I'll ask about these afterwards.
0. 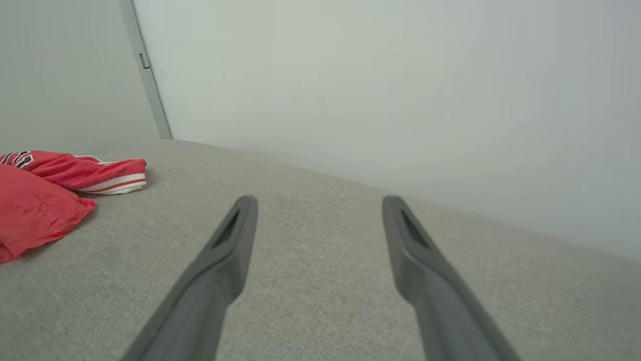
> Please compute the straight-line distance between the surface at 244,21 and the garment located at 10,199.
45.7 cm
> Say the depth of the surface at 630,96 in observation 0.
36.3 cm
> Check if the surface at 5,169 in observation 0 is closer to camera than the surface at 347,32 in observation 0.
yes
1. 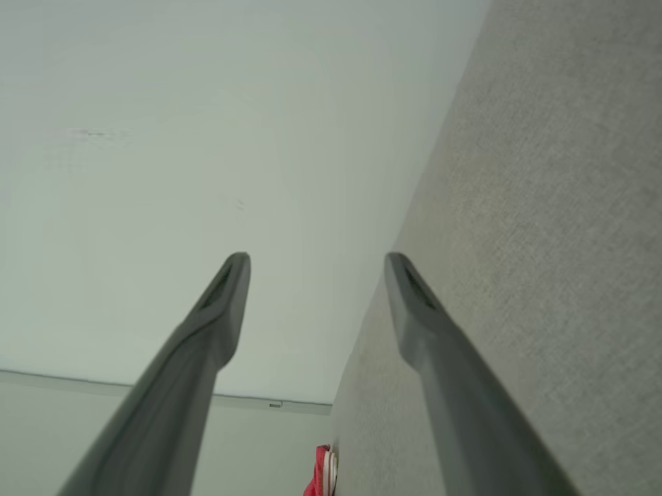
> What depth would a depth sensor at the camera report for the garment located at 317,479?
55.3 cm
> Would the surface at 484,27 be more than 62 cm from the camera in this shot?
no
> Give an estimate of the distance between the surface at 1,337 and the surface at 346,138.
105.9 cm
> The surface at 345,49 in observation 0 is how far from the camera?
51.8 cm
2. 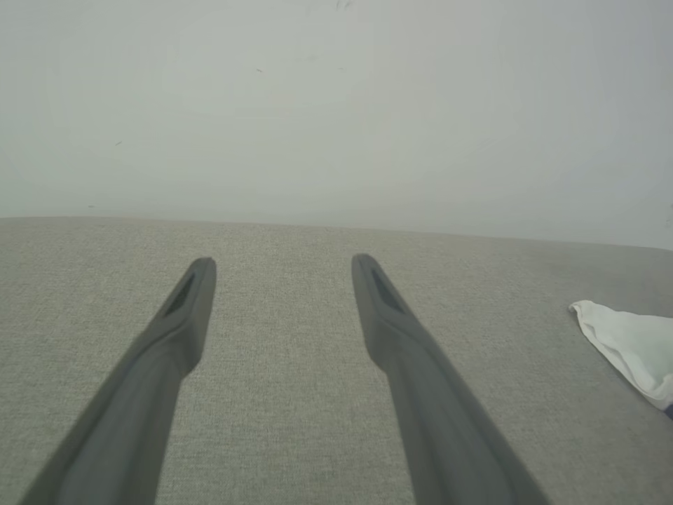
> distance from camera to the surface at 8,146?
45.2 cm
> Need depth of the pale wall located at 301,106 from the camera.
49.7 cm
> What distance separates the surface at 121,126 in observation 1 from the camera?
55.0 cm
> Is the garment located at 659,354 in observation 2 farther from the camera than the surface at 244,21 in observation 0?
no
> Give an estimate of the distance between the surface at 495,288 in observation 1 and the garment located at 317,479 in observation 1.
49.0 cm
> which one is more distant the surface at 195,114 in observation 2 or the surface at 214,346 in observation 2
the surface at 195,114 in observation 2
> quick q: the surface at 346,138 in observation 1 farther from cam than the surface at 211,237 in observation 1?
no
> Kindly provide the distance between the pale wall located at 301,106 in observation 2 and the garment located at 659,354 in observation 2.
48.0 cm
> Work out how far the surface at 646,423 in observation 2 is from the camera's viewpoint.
25.0 cm
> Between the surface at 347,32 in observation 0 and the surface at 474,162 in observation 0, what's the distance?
27.9 cm
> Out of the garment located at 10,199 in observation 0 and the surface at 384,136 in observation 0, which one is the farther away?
the surface at 384,136 in observation 0
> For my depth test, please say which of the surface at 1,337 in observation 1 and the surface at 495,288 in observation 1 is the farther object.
the surface at 1,337 in observation 1
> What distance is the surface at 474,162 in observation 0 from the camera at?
48.6 cm
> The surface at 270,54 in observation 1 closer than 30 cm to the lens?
no
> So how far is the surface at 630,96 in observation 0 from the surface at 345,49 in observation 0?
37.2 cm
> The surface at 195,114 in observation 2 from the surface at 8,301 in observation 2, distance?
34.0 cm
